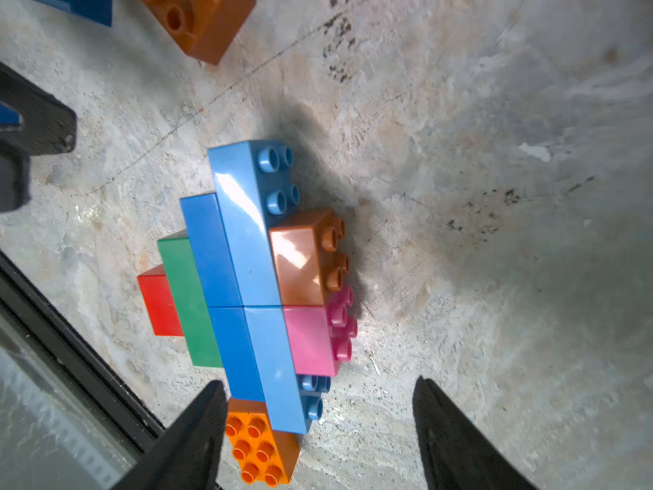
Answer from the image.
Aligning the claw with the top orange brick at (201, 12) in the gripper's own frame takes 44 millimeters to the left and 110 millimeters up.
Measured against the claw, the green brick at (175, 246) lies left.
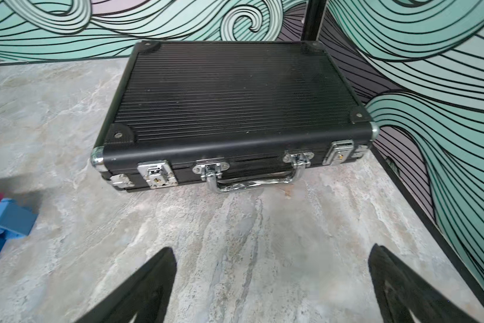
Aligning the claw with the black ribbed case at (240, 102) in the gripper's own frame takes 33 millimeters to the left and 23 millimeters up.
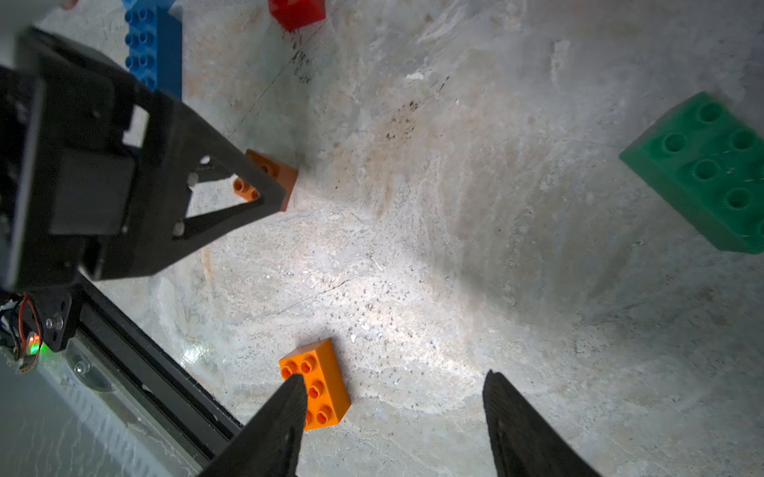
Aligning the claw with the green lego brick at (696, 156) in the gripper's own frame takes 136 millimeters to the right and 64 millimeters up.
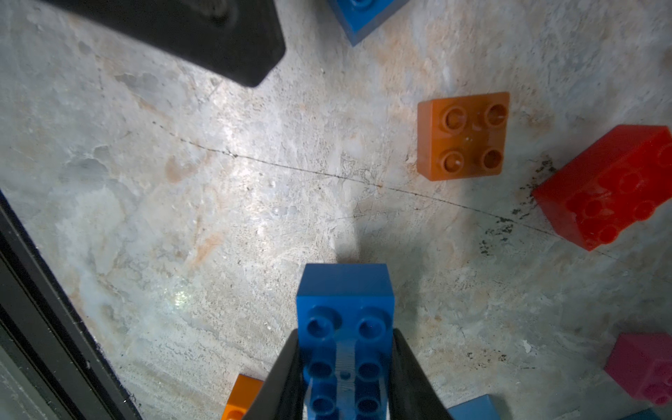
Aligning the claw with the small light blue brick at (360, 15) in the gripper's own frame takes 7 millimeters to the right and 108 millimeters up.
